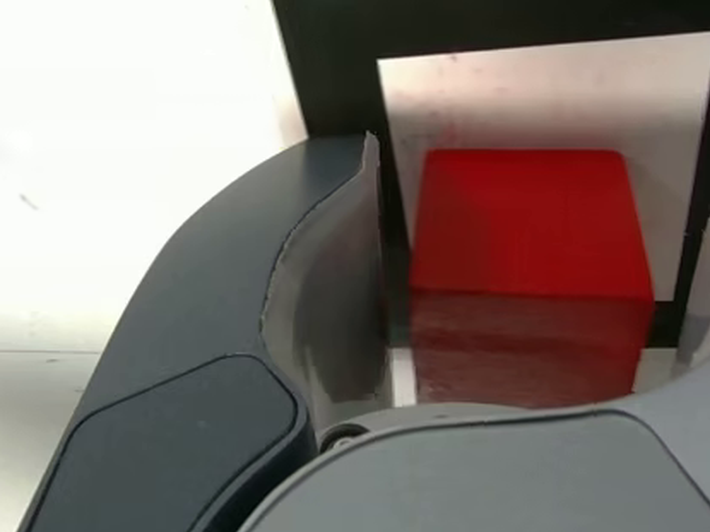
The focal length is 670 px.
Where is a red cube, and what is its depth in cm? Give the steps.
Location: (532, 305)
Edges: (411, 278), (649, 278)
Size in the image = 649 − 411 = 238 px
Actual size ≈ 3.9 cm
Depth = focal length × actual size / size in the image = 670 × 3.9 / 238 = 11.0 cm
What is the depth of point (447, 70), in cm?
13.0
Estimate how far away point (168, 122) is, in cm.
14.7
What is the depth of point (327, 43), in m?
0.129
